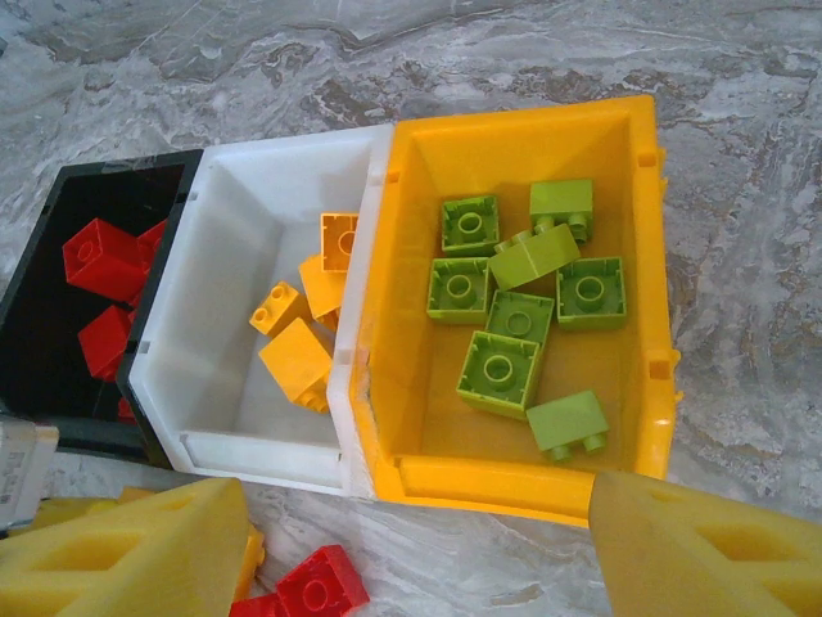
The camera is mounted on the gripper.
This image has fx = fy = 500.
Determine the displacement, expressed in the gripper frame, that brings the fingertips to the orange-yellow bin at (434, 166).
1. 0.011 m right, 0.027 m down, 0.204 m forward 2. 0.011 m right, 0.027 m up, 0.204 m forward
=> 2.
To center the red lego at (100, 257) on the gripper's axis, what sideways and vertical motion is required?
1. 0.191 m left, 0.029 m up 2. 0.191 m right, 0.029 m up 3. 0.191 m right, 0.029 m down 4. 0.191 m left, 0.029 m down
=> 4.
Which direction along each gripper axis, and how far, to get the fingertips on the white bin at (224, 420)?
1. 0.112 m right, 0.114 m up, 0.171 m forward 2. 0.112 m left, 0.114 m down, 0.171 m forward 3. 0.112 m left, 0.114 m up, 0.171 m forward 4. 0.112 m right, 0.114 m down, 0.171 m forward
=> 2.
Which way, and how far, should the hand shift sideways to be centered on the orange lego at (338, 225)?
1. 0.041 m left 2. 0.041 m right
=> 1.
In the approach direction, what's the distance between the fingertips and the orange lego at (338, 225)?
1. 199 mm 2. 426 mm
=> 1.
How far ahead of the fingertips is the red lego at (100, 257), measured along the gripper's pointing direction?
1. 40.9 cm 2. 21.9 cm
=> 2.
